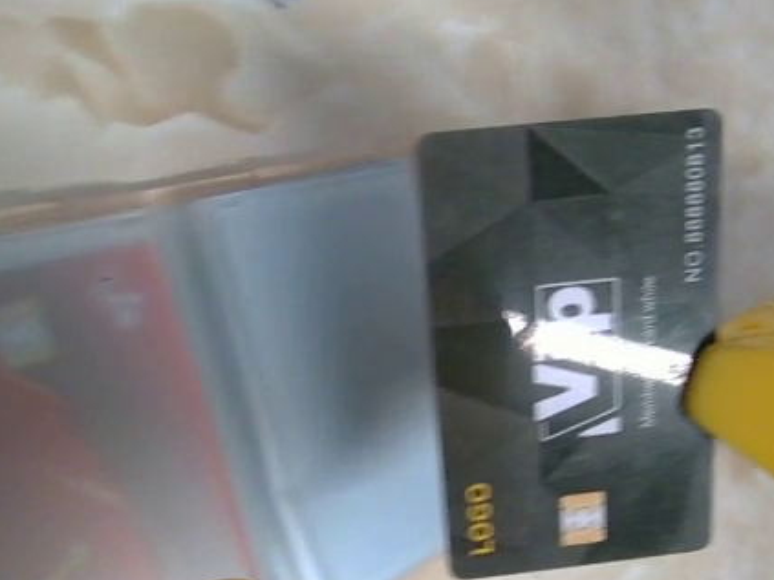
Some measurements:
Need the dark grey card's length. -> about 3.3 inches
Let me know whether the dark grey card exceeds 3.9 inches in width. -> no
